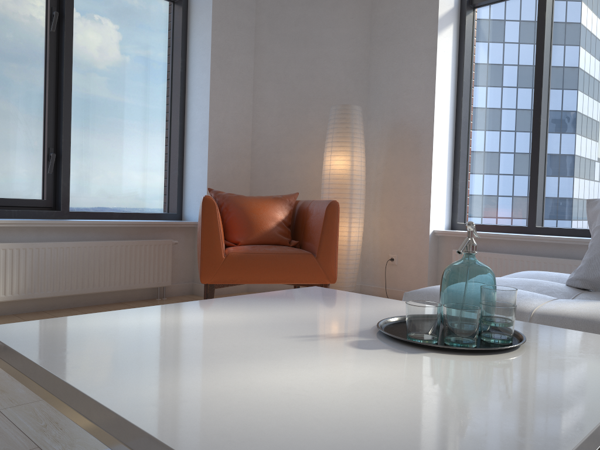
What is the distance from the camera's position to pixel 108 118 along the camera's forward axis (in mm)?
4034

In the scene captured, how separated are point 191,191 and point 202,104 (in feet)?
2.33

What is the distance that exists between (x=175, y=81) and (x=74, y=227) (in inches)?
61.4

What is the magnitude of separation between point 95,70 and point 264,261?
2.07 m

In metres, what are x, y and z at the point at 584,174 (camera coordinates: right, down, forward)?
(2.04, -0.36, 3.72)

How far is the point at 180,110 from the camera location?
4.35 meters

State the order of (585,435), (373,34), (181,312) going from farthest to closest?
(373,34) > (181,312) > (585,435)

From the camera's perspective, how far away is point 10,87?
11.6 ft

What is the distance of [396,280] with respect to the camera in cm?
427

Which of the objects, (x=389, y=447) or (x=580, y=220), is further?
(x=580, y=220)

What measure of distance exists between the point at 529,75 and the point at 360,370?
3769 millimetres

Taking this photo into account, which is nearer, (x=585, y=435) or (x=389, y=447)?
(x=389, y=447)

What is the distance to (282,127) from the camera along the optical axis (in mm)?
4478

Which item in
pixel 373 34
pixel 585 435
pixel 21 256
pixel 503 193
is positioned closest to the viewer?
pixel 585 435

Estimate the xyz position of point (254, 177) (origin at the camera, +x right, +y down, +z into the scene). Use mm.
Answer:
(-392, -412, 4487)

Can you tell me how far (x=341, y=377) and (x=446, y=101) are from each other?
12.1 feet

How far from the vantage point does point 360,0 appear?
176 inches

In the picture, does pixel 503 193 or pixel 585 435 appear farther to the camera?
pixel 503 193

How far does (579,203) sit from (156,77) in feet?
11.2

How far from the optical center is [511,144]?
161 inches

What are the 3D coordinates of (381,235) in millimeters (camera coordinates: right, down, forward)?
(689, 91, 4379)

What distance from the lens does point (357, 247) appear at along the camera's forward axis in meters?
4.05

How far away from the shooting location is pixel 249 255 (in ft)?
10.5
